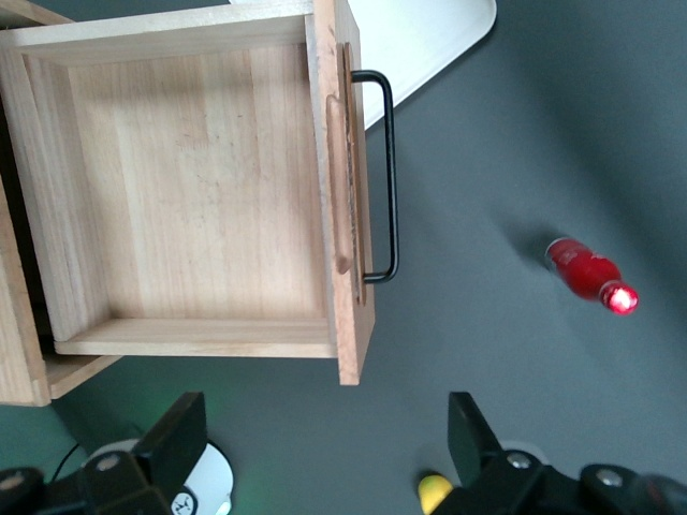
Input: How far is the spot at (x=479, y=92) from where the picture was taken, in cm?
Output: 53.7 cm
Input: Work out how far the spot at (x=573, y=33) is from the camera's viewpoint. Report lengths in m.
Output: 0.502 m
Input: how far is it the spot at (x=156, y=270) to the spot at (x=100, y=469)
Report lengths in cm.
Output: 37.9 cm
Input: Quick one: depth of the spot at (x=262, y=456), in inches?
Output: 29.0 in
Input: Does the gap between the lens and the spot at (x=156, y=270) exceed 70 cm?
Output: Nope
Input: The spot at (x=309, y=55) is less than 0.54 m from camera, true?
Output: Yep
